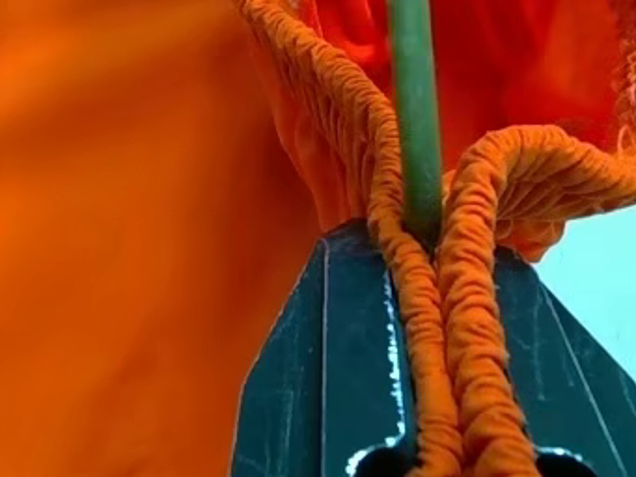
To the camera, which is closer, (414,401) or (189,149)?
(414,401)

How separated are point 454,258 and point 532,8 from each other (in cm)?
9.0

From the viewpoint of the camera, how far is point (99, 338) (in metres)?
0.176

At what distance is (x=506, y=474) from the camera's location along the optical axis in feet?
0.183

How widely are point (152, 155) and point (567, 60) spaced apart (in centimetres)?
10.9

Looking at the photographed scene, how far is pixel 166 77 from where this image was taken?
0.203 metres

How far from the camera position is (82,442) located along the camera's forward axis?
167 mm

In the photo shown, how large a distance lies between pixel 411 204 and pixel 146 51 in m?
0.148

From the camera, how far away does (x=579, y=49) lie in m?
0.132

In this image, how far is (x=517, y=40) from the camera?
0.146 meters

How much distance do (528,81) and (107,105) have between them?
11.0cm

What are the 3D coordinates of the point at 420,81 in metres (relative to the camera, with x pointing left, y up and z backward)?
(-0.011, 0.017, -0.078)

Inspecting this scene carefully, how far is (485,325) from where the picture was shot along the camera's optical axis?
6.4 cm

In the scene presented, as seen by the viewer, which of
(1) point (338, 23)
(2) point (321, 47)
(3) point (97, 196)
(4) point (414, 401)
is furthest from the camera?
(3) point (97, 196)

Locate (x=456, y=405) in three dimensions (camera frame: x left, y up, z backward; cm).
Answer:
(-1.1, -1.4, -6.1)

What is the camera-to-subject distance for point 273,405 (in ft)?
0.206

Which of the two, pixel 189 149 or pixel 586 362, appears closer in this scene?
pixel 586 362

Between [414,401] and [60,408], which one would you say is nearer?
[414,401]

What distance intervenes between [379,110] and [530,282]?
27 mm

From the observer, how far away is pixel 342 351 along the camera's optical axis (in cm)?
6.3

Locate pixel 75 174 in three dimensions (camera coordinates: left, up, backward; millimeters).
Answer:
(61, 16, -190)

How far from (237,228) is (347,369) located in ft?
0.435

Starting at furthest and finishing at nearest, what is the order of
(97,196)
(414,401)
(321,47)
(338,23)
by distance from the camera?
(97,196)
(338,23)
(321,47)
(414,401)
